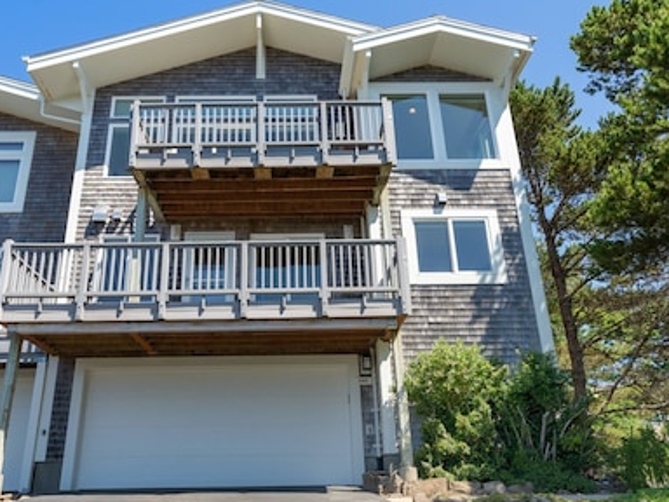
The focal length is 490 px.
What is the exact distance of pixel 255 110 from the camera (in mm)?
9397

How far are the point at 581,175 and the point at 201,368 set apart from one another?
1070cm

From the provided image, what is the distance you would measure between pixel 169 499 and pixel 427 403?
13.8 ft

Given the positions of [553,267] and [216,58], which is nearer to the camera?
[216,58]

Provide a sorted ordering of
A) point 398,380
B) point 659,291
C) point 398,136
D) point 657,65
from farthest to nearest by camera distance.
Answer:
point 659,291 → point 398,136 → point 398,380 → point 657,65

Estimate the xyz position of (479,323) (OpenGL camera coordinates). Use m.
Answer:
(2.67, -1.37, -9.37)

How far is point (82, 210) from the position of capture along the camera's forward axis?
1007cm

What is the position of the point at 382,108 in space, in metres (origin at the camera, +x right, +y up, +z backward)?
(0.83, 2.56, -9.36)

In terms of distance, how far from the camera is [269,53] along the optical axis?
12139 mm

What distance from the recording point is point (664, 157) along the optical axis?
282 inches

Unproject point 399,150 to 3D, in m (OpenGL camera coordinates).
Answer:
(1.33, 2.09, -10.80)

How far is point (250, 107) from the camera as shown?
9.63 m

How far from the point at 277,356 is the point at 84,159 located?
6059mm

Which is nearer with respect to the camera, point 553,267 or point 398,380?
point 398,380

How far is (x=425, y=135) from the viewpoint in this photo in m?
11.1

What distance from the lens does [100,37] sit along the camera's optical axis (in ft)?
35.5

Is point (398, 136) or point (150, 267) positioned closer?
point (150, 267)

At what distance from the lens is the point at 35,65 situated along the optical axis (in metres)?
10.5

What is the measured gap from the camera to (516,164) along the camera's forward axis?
10.9m

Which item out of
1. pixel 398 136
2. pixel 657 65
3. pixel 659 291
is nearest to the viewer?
pixel 657 65

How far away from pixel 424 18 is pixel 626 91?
508cm

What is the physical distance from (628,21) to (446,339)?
301 inches

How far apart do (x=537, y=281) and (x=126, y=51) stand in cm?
994
